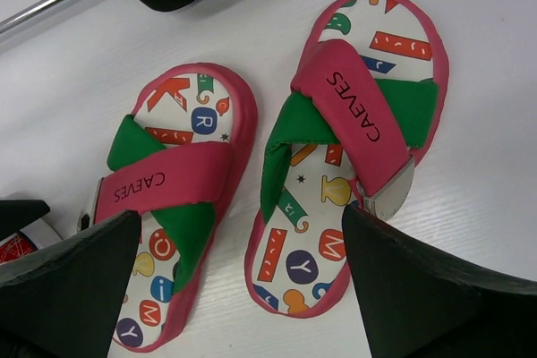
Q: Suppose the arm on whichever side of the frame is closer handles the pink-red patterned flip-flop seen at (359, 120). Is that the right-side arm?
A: Yes
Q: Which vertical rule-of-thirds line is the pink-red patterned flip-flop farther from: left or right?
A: Left
